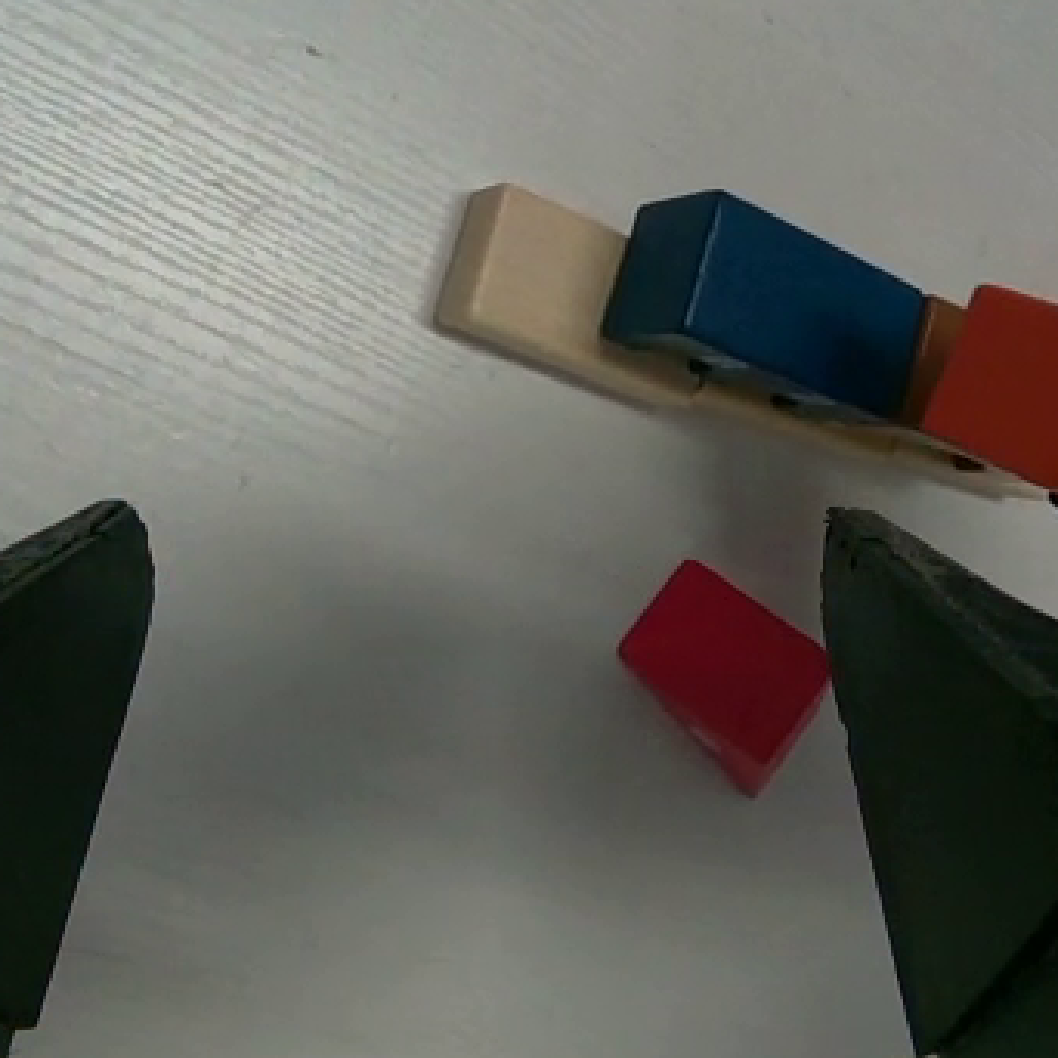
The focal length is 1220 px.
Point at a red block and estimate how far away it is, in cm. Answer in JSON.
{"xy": [728, 666], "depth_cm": 27.2}
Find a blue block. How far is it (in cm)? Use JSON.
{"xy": [728, 292], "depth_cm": 23.5}
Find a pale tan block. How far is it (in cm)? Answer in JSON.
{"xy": [530, 276], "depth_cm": 24.8}
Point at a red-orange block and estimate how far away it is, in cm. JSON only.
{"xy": [1053, 394], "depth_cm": 20.6}
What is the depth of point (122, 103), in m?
0.22
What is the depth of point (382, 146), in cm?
24.8
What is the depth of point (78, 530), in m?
0.13
